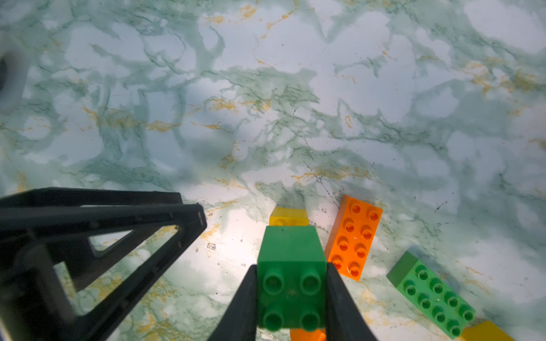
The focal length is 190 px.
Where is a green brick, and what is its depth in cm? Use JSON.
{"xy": [448, 310], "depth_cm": 16.7}
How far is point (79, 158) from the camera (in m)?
0.20
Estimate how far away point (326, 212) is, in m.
0.19
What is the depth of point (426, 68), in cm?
18.9
